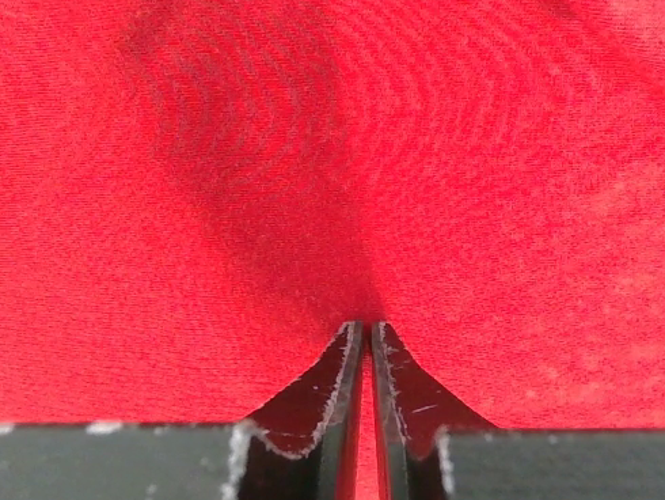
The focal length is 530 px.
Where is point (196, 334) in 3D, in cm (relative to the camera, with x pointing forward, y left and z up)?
(15.1, 3.8, -2.4)

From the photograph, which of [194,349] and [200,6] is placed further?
[194,349]

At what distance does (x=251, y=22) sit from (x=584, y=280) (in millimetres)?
106

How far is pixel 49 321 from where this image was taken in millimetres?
152

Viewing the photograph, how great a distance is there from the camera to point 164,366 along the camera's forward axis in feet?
0.507

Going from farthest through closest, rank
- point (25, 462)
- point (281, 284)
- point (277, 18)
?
point (281, 284) → point (277, 18) → point (25, 462)

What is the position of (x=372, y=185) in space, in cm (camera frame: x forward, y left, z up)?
(13.4, -1.0, 1.6)

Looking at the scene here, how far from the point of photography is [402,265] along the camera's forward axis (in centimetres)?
14.0

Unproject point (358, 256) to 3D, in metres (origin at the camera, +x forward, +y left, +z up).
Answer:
(0.140, -0.007, -0.002)

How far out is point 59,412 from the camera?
0.532ft

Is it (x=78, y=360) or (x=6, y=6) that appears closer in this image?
(x=6, y=6)

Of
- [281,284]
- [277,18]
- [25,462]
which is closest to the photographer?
[25,462]

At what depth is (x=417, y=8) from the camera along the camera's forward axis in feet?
0.393

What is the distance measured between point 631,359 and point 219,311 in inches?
4.67

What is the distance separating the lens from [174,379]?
0.156m

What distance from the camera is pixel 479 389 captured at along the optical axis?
15.2 centimetres

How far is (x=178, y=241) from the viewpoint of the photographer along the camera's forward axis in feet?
0.465

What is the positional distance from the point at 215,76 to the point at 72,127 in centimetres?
3.7

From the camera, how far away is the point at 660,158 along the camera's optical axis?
0.418 ft

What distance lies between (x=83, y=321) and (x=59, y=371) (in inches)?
0.76

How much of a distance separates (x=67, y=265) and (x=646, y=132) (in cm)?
15.3

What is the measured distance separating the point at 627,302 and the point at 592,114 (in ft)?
0.174

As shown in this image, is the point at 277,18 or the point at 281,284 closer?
the point at 277,18
